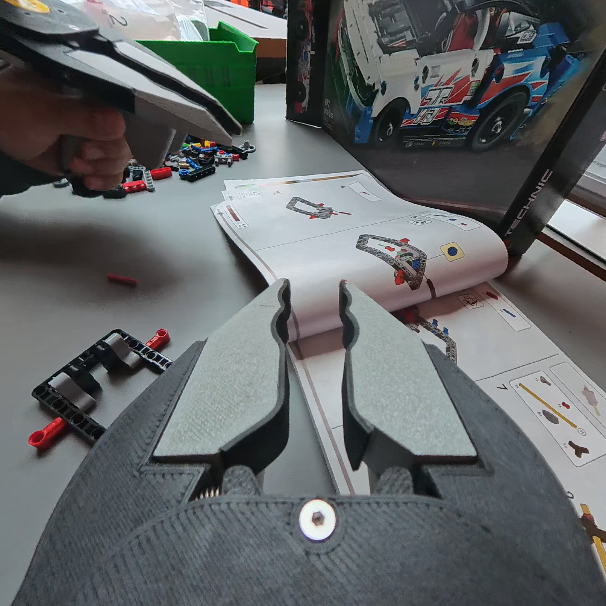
### Can you measure the single red pin at x=122, y=279 to the point at x=113, y=516?
Options: 35.9 centimeters | 14.4 centimeters | 56.7 centimeters | 22.7 centimeters
22.7 centimeters

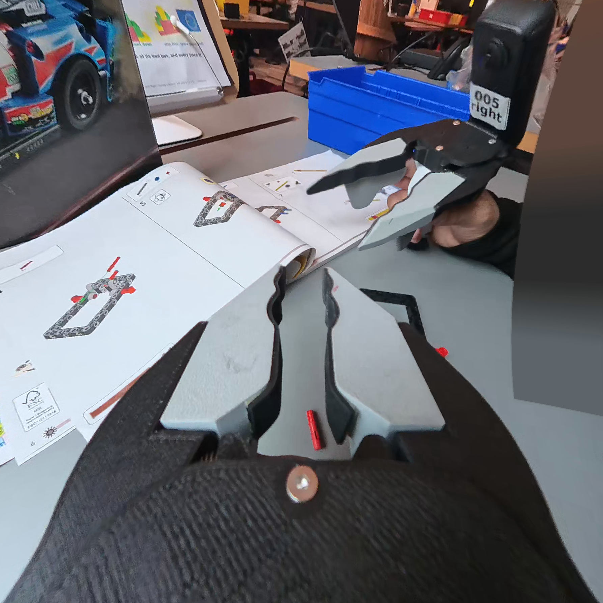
### Can you measure the loose red pin at x=313, y=430 to the grey table at x=471, y=321?
Options: 18.8 centimeters | 11.7 centimeters
18.8 centimeters

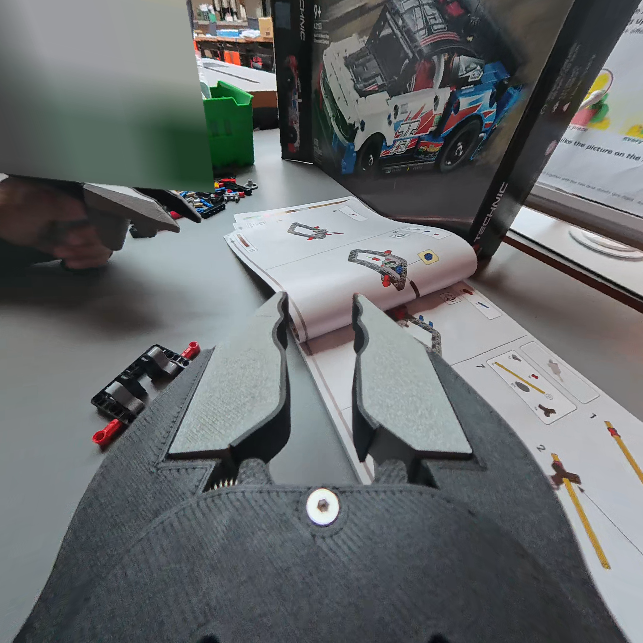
### Can you measure the green bin at x=229, y=128 to the open instruction booklet at x=348, y=264?
Options: 107.1 centimeters | 40.4 centimeters | 174.4 centimeters | 65.8 centimeters
40.4 centimeters

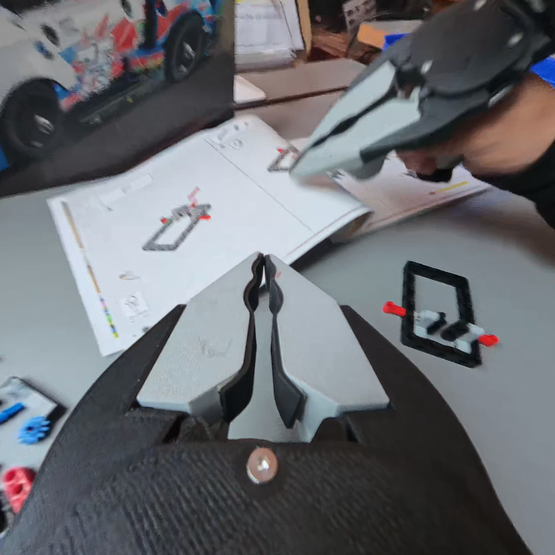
### Can you measure the point at x=63, y=133 to the table at x=515, y=426?
Options: 43.1 centimeters | 20.7 centimeters
43.1 centimeters

